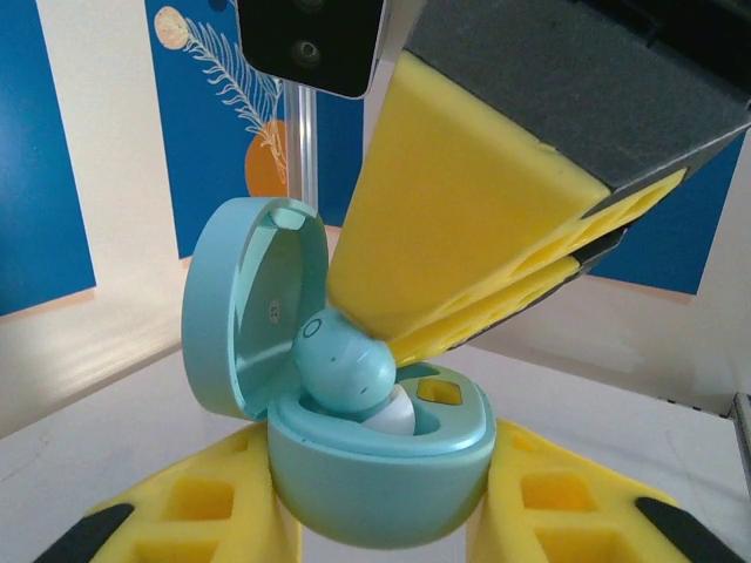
Roughly how far is the pale blue earbud at (343, 370) from the charging case at (387, 469) in the actual scene, in meters?
0.016m
How much is the width of the pale blue earbud at (343, 370), in meters?
0.017m
Please tell me the depth of the pale blue earbud at (343, 370) as seen from the camera.
A: 0.032m
B: 0.069m
B
distance camera the charging case at (387, 469)
A: 0.209m
B: 0.139m
C: 0.092m
D: 0.061m
D
